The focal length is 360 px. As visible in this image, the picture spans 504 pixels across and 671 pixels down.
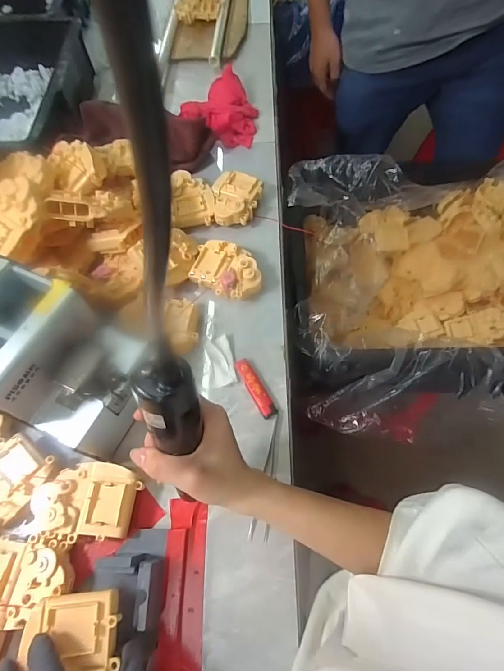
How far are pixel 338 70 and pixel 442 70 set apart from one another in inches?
8.85

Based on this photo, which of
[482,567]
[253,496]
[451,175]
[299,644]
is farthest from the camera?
[451,175]

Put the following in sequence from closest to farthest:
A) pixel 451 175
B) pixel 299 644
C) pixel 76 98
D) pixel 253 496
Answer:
pixel 253 496
pixel 299 644
pixel 76 98
pixel 451 175

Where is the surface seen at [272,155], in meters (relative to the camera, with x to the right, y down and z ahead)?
(0.036, -0.313, 0.638)

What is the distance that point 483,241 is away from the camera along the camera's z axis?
655mm

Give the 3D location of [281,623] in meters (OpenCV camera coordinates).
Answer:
(0.028, 0.274, 0.338)

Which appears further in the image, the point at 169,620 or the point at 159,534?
the point at 159,534

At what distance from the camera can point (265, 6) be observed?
0.86 m

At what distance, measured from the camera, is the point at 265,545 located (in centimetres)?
36.5

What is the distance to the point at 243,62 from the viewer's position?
2.488 ft

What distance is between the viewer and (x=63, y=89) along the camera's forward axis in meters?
0.57

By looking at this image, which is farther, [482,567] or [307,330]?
[307,330]

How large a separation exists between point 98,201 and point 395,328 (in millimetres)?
543

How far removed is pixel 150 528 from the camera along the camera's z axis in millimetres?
372

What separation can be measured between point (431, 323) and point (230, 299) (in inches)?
15.58

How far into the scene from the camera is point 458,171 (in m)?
1.01

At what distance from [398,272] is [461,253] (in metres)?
0.12

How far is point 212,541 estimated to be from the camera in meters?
0.37

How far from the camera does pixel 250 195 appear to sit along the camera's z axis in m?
0.56

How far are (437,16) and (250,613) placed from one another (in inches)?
38.66

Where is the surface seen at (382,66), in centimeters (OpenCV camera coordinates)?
(27.7, -56.9, 77.4)

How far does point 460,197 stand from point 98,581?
822 mm
